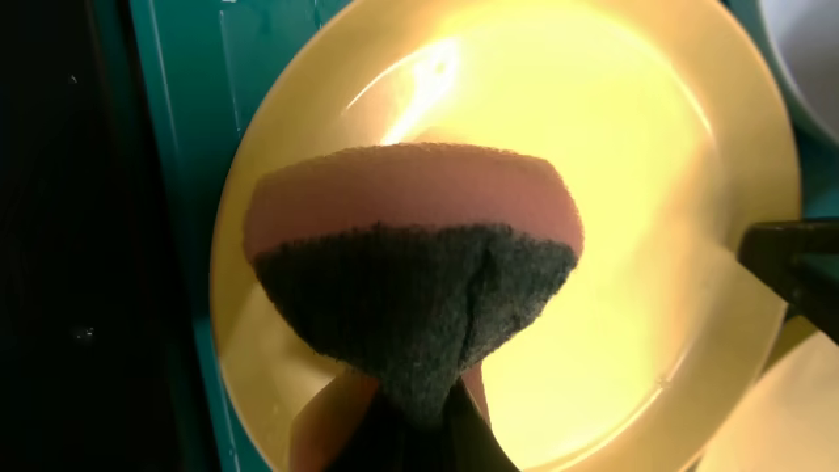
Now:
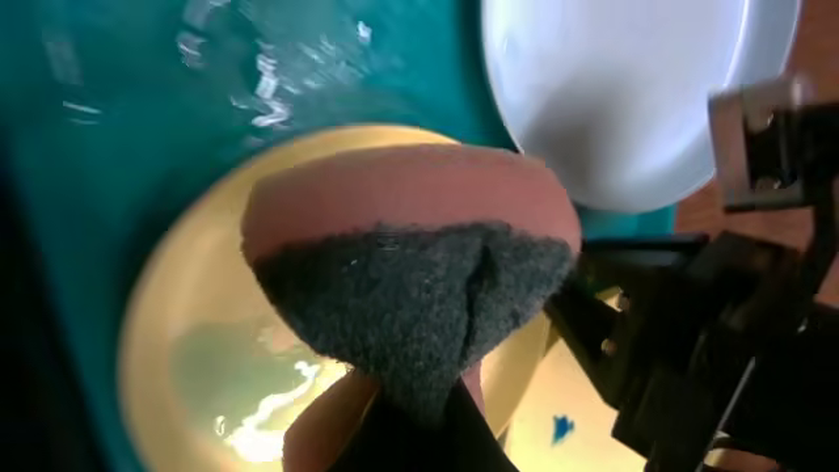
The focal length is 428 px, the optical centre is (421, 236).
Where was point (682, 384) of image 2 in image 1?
out of view
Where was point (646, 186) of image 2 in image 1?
out of view
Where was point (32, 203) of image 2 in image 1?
[165, 113]
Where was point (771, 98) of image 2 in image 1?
moved
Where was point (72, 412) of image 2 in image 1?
[187, 385]
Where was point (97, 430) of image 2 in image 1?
[211, 413]
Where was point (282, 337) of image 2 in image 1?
hidden
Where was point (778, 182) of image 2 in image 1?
moved
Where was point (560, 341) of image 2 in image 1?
[790, 366]
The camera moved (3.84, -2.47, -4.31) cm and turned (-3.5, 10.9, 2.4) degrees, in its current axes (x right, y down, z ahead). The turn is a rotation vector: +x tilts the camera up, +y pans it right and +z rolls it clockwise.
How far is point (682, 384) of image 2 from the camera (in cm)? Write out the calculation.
In image 1: out of view, so can't triangulate
Depth by eye ≈ 14.0 cm
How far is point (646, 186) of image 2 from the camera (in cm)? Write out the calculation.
In image 1: out of view, so can't triangulate
Depth by eye ≈ 23.5 cm
